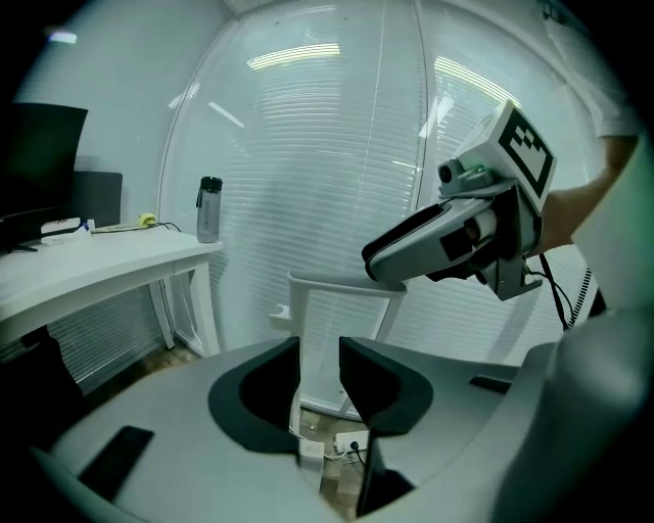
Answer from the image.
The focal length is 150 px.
If you measured from the camera, would the spot at 346,368 or the spot at 327,216 be closer?
A: the spot at 327,216 B: the spot at 346,368
=> B
For this image, determine the depth of the spot at 209,344.
A: 88.7 centimeters B: 48.6 centimeters
=> B
Which is closer to where the photo was taken from, the spot at 415,230 or the spot at 221,138?
A: the spot at 415,230 B: the spot at 221,138
=> A
So how far away from us is the spot at 315,186 in this picture?
A: 42.9 centimeters B: 70.8 centimeters
=> A
Is the spot at 437,348 at less than 70 centimeters from the camera?
A: Yes B: No
=> A
Compute the norm of the vector from the spot at 327,216 to the spot at 209,344.
A: 66.0 centimeters B: 122.9 centimeters
=> A
What is the direct line distance between the spot at 437,348 and the spot at 346,368?
A: 57.2 centimeters B: 32.7 centimeters
=> A
